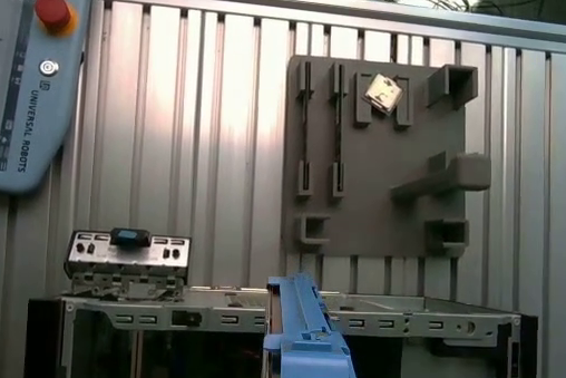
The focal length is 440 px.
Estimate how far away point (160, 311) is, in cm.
29.0
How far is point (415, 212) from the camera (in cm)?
49.2
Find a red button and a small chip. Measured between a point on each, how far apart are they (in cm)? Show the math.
Red button: at (52, 13), depth ≈ 40.1 cm
Small chip: at (382, 93), depth ≈ 48.1 cm
Offset in the image plane ≈ 32.5 cm
Depth offset = 48.1 - 40.1 = 8.0 cm
Distance = √(offset in the image plane² + depth offset²) = √(32.5² + 8.0²) = 33.5 cm
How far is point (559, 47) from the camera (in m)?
0.54
